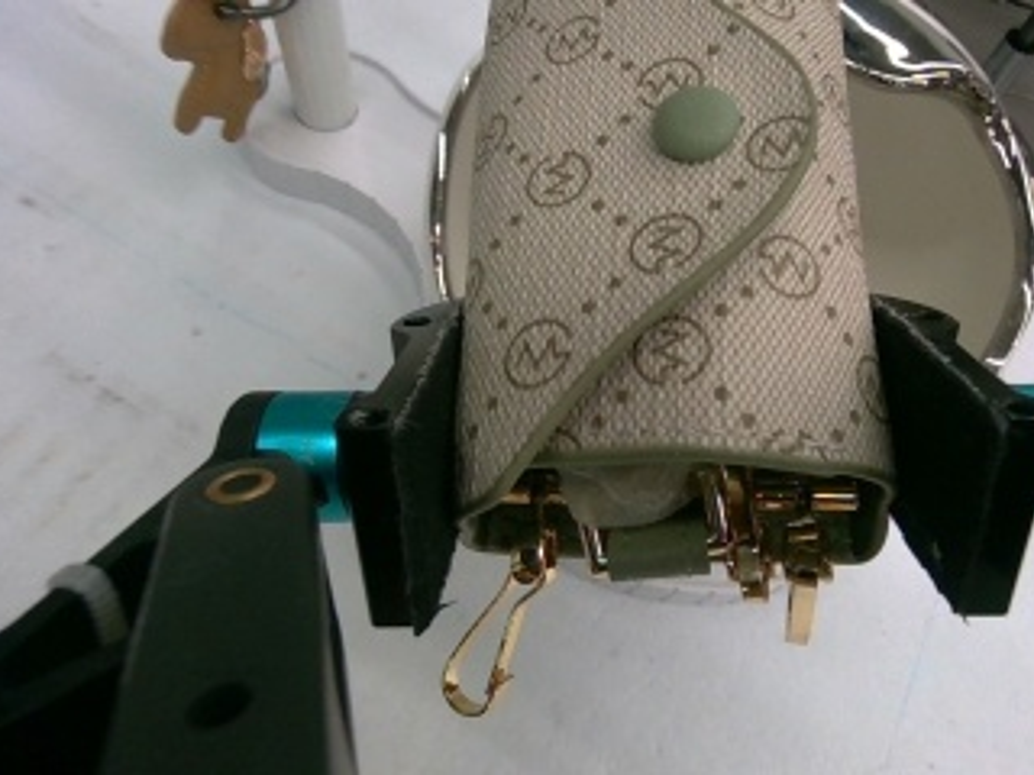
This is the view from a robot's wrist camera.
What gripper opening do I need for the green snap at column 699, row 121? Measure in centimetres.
I'd put it at 1.0 cm.

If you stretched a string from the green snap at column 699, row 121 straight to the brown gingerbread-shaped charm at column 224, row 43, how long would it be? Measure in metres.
It's about 0.160 m.

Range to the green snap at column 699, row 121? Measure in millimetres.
87 mm.

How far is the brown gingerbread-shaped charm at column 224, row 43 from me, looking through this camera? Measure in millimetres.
That's 185 mm.

